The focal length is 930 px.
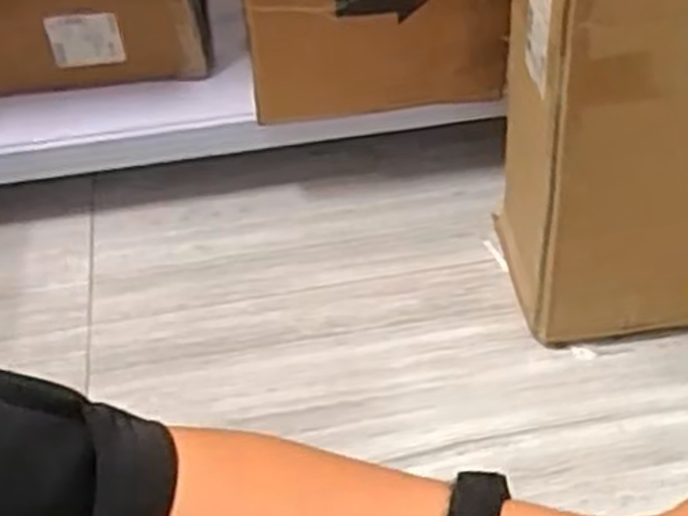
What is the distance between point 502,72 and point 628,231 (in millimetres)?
260

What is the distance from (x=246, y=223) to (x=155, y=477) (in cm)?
85.1

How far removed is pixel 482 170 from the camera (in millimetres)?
1246

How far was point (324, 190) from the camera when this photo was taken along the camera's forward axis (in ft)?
4.065

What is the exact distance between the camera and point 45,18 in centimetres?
109.1

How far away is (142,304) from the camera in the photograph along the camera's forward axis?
113.0 cm

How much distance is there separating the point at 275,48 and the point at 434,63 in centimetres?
18.4

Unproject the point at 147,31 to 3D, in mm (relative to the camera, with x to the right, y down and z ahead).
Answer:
(-234, -274, 1134)

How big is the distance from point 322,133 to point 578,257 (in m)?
0.360

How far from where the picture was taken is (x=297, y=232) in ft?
3.905

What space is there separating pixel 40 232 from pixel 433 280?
48.7cm

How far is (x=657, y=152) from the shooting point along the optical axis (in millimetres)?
872

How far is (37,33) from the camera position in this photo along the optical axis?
1103mm

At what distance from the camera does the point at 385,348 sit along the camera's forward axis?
42.77 inches

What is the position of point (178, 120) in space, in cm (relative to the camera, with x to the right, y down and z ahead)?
(-19.7, -16.9, 114.3)

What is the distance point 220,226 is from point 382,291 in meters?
0.225

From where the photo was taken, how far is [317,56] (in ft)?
3.460

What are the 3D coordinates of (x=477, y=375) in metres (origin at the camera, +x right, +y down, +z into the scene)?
(0.152, 0.131, 1.053)
